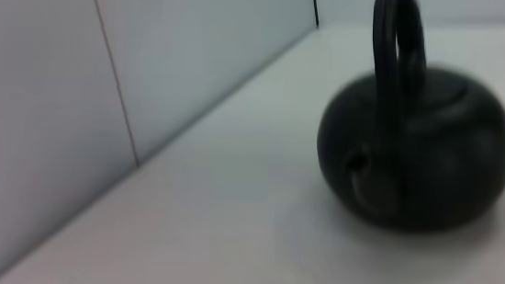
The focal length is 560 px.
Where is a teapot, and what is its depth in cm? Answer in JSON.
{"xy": [417, 158], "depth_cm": 33.7}
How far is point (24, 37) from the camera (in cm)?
43.1
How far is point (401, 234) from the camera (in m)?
0.383
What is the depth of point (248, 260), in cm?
38.5
